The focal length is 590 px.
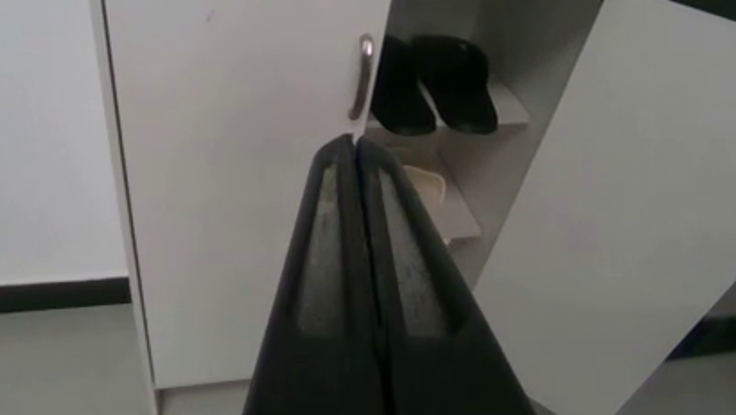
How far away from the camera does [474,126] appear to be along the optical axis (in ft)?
2.22

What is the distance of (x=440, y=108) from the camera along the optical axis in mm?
700

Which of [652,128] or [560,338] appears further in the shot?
[560,338]

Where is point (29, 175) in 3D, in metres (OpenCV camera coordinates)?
(-0.490, -0.046, 0.802)

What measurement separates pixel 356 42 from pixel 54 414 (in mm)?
765

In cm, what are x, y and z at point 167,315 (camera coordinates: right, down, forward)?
(-23.9, 12.8, 68.4)

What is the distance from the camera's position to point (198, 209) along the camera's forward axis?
58.0 cm

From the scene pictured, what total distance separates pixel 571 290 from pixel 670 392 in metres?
0.62

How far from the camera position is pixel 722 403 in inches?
48.55

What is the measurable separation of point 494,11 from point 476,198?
10.13 inches

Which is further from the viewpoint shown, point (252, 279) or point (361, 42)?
point (252, 279)

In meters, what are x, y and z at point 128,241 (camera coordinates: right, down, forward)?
(-0.242, 0.034, 0.572)

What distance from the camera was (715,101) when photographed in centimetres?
56.8

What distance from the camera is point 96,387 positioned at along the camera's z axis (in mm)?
922

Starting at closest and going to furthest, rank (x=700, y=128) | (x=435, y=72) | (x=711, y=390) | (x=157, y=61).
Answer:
(x=157, y=61), (x=700, y=128), (x=435, y=72), (x=711, y=390)

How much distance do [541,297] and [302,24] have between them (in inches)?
19.53

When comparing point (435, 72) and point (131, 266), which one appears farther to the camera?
point (435, 72)

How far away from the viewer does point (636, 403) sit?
1157mm

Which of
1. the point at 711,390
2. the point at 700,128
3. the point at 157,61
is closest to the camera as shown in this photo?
the point at 157,61

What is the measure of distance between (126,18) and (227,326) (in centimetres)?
43.0

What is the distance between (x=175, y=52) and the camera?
0.45m

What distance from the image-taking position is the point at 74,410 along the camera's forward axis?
2.926ft

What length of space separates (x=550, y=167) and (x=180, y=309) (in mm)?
457
